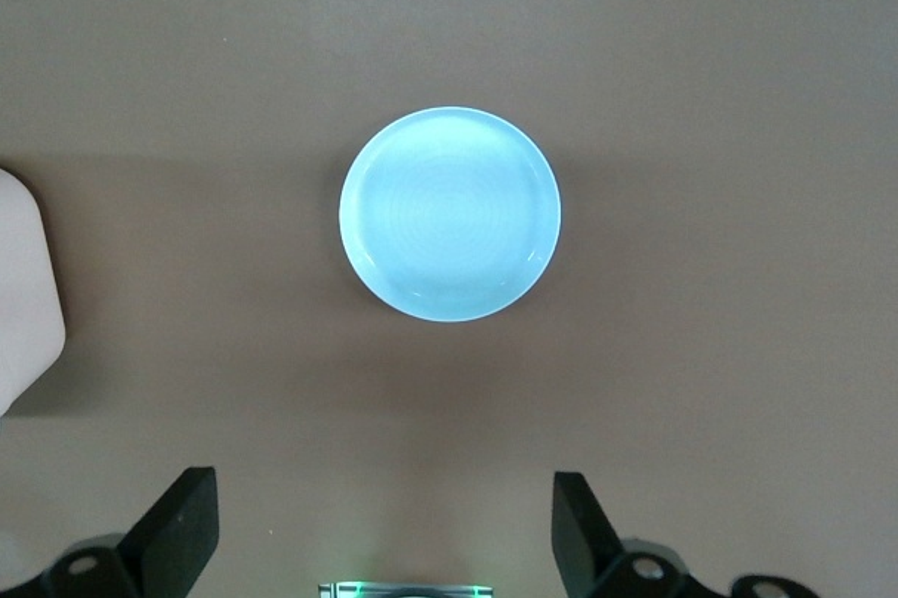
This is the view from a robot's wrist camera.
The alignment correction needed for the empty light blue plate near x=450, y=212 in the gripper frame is 3 centimeters right and 8 centimeters up.
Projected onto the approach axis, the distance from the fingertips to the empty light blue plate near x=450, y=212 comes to 34 centimeters.
